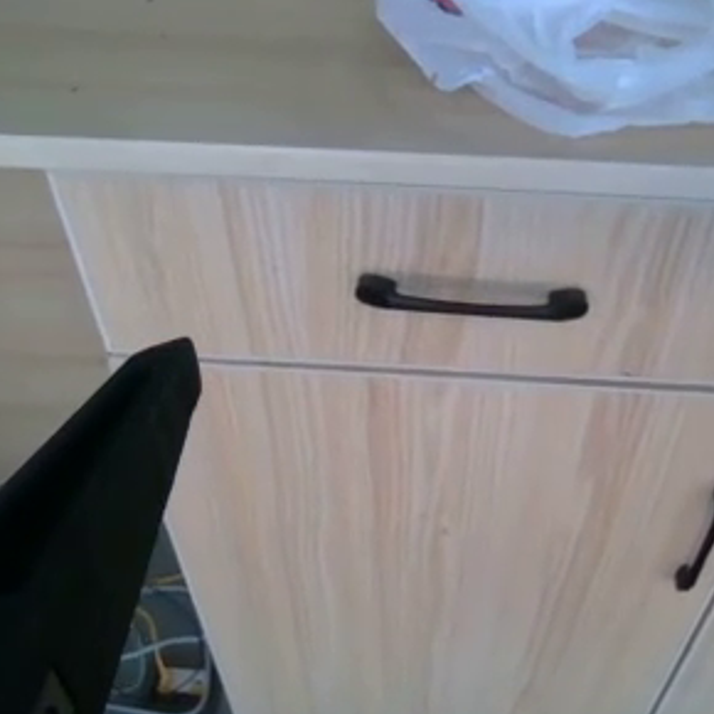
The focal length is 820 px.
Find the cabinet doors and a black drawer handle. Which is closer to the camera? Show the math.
Cabinet doors: at (478, 604), depth ≈ 68.3 cm
Black drawer handle: at (471, 301), depth ≈ 45.5 cm
Comparison: 45.5 < 68.3
Closer to the camera: black drawer handle
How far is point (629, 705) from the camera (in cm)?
81.0
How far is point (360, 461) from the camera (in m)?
0.553
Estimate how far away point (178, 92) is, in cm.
43.0
